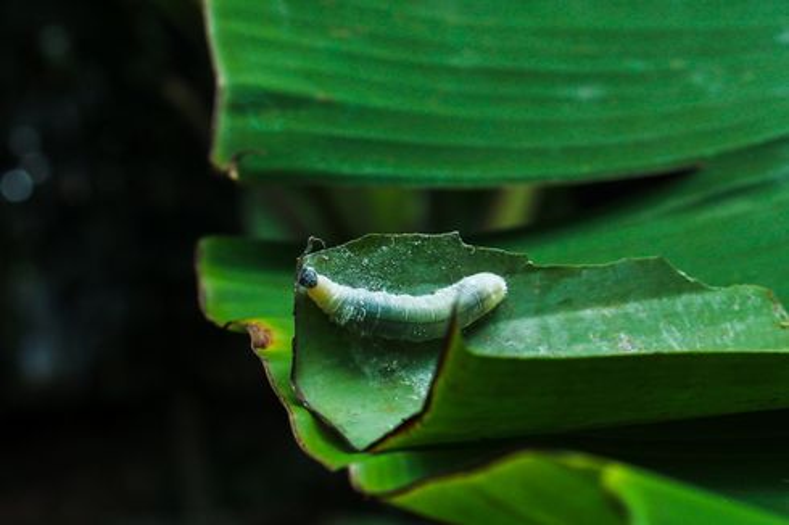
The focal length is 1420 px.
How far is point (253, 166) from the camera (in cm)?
40.0
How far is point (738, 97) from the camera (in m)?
0.395
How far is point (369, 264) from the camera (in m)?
0.312
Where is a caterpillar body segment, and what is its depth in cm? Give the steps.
Pixel: (404, 306)
Edge pixels: (318, 305), (503, 298)
Apparent size = √((503 - 318)² + (305 - 298)²) = 185 px
Real size ≈ 3.9 cm
Depth = focal length · real size / apparent size = 1420 · 3.9 / 185 = 29.9 cm
